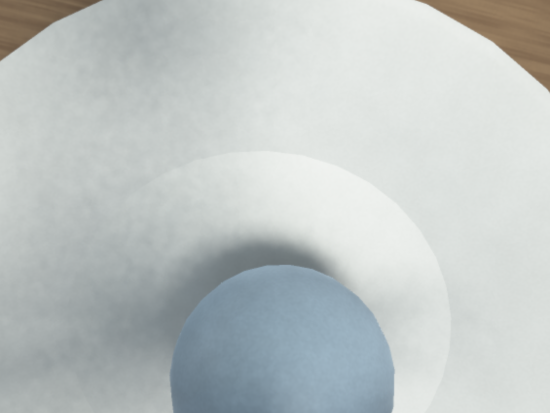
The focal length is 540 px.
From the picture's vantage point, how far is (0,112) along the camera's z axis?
0.397 feet

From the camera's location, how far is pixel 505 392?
0.150 metres

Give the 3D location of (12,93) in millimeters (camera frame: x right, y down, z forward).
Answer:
(-59, -25, 120)

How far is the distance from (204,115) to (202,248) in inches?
1.42

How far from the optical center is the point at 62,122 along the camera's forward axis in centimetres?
12.6

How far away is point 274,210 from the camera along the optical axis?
14.2cm

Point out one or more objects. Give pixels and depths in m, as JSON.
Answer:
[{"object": "ball", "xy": [281, 361], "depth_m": 0.103}, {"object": "plate", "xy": [235, 175], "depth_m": 0.140}]

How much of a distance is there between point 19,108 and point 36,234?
0.033m

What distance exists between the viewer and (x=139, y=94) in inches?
4.95

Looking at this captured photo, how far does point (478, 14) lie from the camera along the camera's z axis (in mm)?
135

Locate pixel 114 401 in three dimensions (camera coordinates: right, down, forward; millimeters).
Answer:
(-47, 57, 156)

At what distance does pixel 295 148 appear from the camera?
0.451 ft

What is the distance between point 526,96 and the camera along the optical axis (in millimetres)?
121
